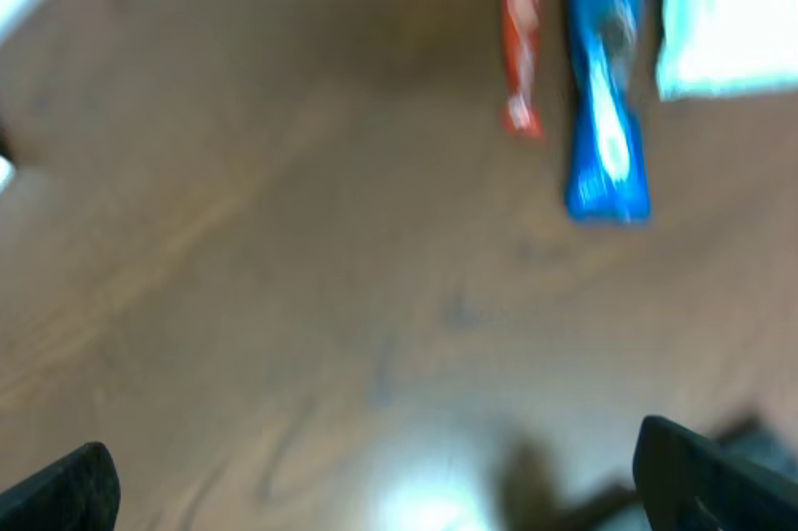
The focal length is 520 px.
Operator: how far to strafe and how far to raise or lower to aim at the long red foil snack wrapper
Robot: Needs 127 mm to the right and 67 mm up to point at the long red foil snack wrapper.
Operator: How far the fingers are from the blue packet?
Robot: The gap is 353 mm.
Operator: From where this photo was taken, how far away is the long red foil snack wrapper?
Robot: Close to 415 mm.
